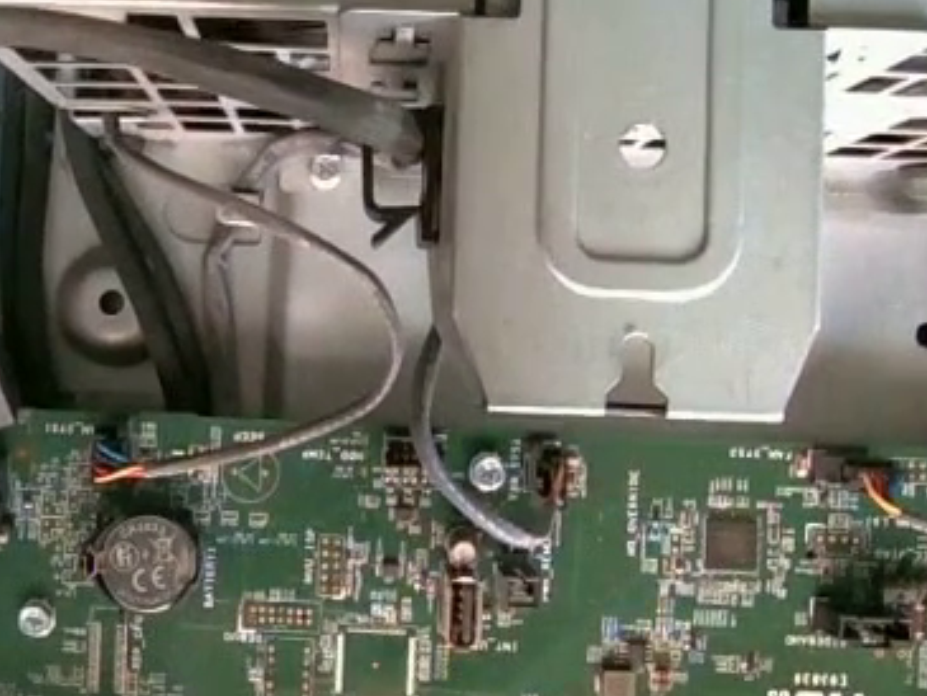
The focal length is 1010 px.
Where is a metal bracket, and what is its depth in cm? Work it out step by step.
Location: (633, 163)
Edges: (450, 97), (820, 107)
Size in pixels = sqrt((820 - 450)**2 + (107 - 97)**2) = 370 px
True size ~ 4.9 cm
Distance from the camera = focal length * true size / size in pixels = 1010 * 4.9 / 370 = 13.4 cm
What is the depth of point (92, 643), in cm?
21.4
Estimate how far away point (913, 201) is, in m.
0.226
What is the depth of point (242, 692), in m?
0.213
